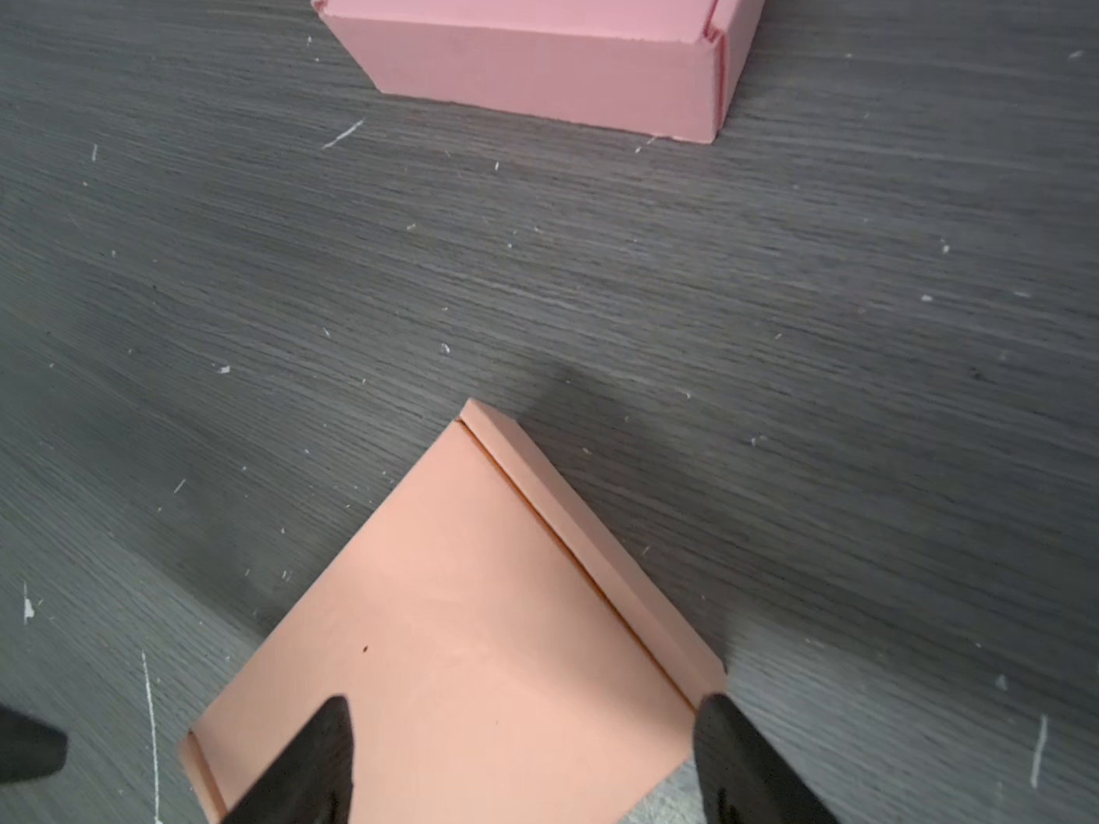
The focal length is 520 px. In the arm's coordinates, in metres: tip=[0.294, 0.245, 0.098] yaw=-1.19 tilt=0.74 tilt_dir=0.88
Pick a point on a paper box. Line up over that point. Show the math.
Paper box: at (517, 665)
Spot straight below the gripper: (588, 662)
Gap right in the picture ≈ -0.019 m
Gap up in the picture ≈ -0.003 m
Picture right, in the arm's axes = (cos(yaw), sin(yaw)) = (cos(-1.19), sin(-1.19)) = (0.372, -0.928)
Picture up, in the arm's axes = (-sin(yaw), cos(yaw)) = (0.928, 0.372)
Move = gap right × picture right + gap up × picture up = -0.019 × (0.372, -0.928) + (-0.003) × (0.928, 0.372) = (-0.010, 0.017) m
Target = tip + move = (0.294, 0.245) + (-0.010, 0.017) = (0.284, 0.262) m
Length of the move = √((-0.010)² + 0.017²) = 0.01972 m
Lined up before moving (within 0.02 m)? 0.01972 < 0.02, so yes
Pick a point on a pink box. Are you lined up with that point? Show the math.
Pink box: at (605, 38)
Spot straight below the gripper: (588, 662)
Gap right in the picture ≈ 0.009 m
Gap up in the picture ≈ 0.163 m
Picture right, in the arm's axes = (cos(yaw), sin(yaw)) = (cos(-1.19), sin(-1.19)) = (0.372, -0.928)
Picture up, in the arm's axes = (-sin(yaw), cos(yaw)) = (0.928, 0.372)
Move = gap right × picture right + gap up × picture up = 0.009 × (0.372, -0.928) + 0.163 × (0.928, 0.372) = (0.155, 0.052) m
Target = tip + move = (0.294, 0.245) + (0.155, 0.052) = (0.449, 0.297) m
Length of the move = √(0.155² + 0.052²) = 0.163 m
Lined up (within 0.02 m)? 0.163 ≥ 0.02, so no
